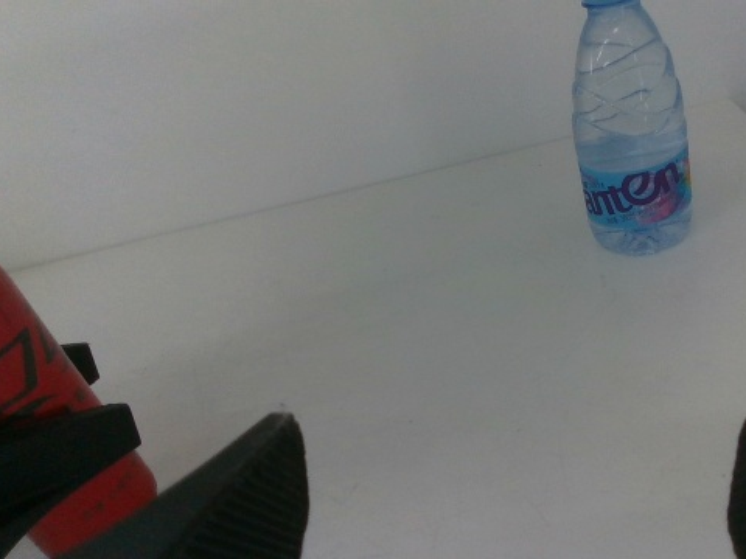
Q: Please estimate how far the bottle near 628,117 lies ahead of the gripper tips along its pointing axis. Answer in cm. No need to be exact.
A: 30 centimetres
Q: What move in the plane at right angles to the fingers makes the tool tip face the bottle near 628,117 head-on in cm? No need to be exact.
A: 7 centimetres to the right, 2 centimetres up
